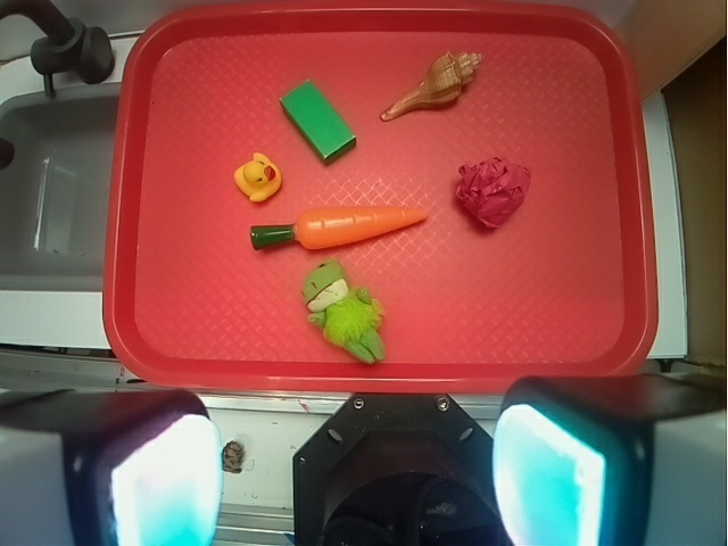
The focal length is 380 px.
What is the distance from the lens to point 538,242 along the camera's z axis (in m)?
0.286

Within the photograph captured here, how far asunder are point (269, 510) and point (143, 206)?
26.2 cm

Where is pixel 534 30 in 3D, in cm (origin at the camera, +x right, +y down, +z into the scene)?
(15.8, -20.9, 29.7)

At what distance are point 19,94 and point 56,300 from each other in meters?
0.211

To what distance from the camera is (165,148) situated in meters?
0.303

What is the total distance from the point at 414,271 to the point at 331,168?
103 mm

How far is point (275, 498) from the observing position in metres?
0.285

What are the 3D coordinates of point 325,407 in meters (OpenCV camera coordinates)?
(-0.015, 0.099, 0.285)

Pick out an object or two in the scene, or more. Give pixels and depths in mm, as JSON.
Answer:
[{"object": "green block", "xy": [317, 120], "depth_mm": 290}, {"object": "yellow duck", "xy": [258, 178], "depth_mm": 284}, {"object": "dark red wrinkled ball", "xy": [494, 191], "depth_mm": 265}, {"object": "shell", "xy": [438, 84], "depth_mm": 282}, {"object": "orange carrot", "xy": [341, 228], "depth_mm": 275}, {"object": "green plush frog", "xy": [341, 311], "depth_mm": 255}]

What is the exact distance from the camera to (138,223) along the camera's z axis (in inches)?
11.70

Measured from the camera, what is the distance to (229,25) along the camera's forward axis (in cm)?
30.5

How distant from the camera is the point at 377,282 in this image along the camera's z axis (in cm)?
28.4

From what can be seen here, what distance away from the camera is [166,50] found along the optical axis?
31.2 cm

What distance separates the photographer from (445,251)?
11.25 inches

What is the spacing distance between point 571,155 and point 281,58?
0.823 feet
